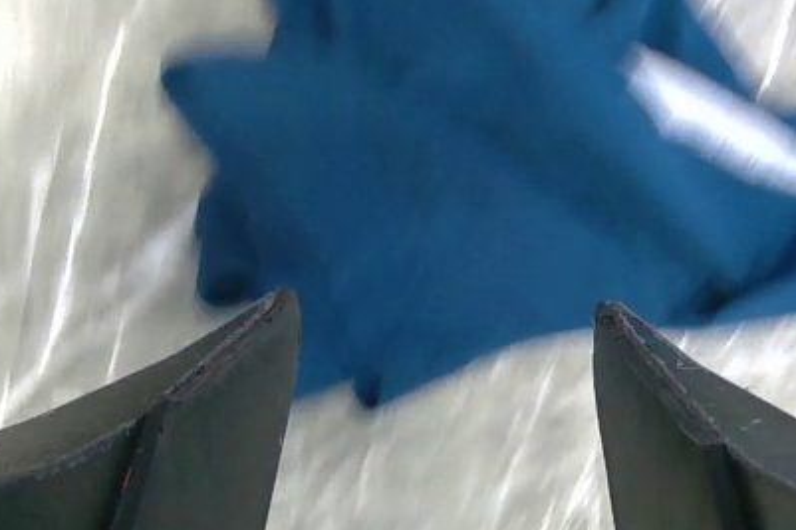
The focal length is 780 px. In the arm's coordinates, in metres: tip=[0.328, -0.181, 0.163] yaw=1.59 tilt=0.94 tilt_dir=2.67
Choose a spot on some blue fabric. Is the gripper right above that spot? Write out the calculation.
Blue fabric: at (441, 163)
Going straight down, the gripper lands at: (253, 246)
Gap right in the picture ≈ 0.068 m
Gap up in the picture ≈ 0.027 m
Picture right, in the arm's axes = (cos(yaw), sin(yaw)) = (cos(1.59), sin(1.59)) = (-0.019, 1.000)
Picture up, in the arm's axes = (-sin(yaw), cos(yaw)) = (-1.000, -0.019)
Move = gap right · picture right + gap up · picture up = 0.068 · (-0.019, 1.000) + 0.027 · (-1.000, -0.019) = (-0.028, 0.067) m
New position = tip + move = (0.328, -0.181) + (-0.028, 0.067) = (0.300, -0.114) m
Length of the move = √((-0.028)² + 0.067²) = 0.073 m
Lined up (within 0.02 m)? 0.073 ≥ 0.02, so no
